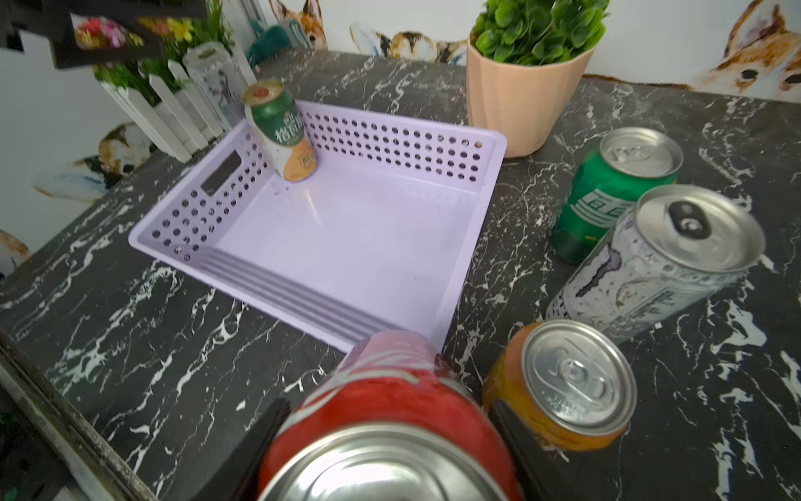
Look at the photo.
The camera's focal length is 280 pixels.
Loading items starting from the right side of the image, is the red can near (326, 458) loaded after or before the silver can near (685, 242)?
After.
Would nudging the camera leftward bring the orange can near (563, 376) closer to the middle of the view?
No.
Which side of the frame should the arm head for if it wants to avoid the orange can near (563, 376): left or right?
Left.
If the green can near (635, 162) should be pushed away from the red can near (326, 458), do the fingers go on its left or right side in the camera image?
Left.
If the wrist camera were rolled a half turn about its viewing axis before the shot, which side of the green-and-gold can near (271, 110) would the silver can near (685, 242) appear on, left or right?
Left.
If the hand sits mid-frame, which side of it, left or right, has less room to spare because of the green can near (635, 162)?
Right.
